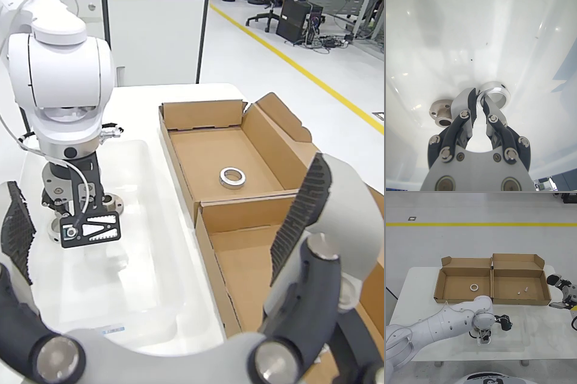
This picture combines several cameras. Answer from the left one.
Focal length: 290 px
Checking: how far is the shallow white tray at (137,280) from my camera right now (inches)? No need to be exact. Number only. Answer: 17
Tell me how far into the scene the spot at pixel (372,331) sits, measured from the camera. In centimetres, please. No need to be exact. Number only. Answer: 40
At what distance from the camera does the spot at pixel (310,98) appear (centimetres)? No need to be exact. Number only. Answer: 245
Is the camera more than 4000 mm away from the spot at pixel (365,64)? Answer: no
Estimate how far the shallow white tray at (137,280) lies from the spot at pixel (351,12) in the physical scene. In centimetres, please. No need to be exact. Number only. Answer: 467
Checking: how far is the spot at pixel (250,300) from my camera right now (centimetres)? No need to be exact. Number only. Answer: 42
